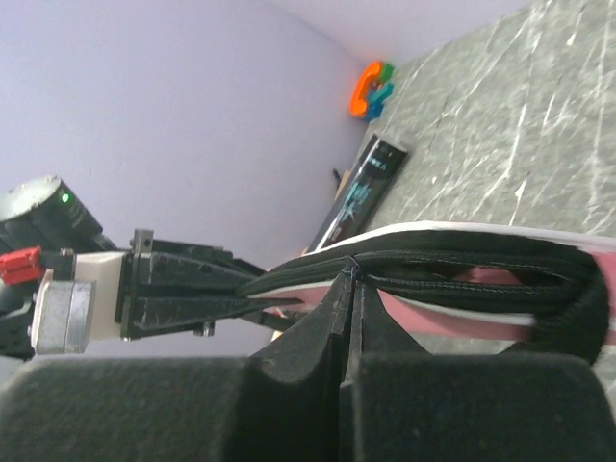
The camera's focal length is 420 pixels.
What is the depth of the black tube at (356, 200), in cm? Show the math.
Physical size ≈ 6.9 cm
Opposite edges: (341, 191), (374, 212)
Size in the image = √((374 - 341)² + (212 - 191)²) = 39 px
Distance = focal length · physical size / size in the image = 420 · 6.9 / 39 = 74.3 cm
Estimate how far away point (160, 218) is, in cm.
80.1
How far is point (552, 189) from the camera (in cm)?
44.4
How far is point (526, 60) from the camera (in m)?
0.556
